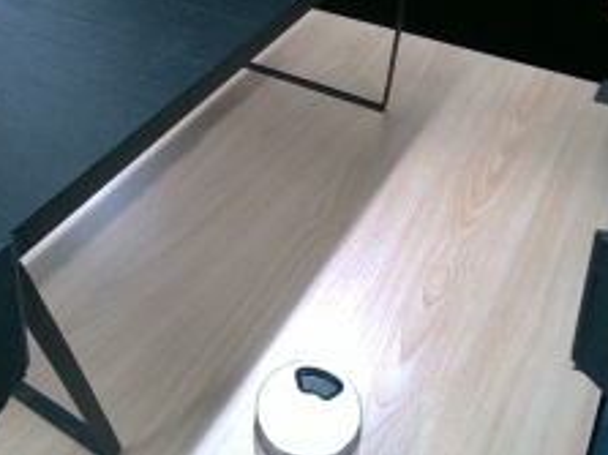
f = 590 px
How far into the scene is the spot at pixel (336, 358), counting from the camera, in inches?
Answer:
It's 17.9 inches away.
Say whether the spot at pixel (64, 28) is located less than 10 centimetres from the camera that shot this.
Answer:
no
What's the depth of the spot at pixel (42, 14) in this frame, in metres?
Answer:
Roughly 0.343 metres.
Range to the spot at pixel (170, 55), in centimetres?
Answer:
Roughly 31.2 centimetres.
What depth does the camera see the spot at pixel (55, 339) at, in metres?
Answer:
Depth: 0.296 metres.
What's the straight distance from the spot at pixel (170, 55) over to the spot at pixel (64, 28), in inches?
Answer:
Around 3.0 inches, point to point.
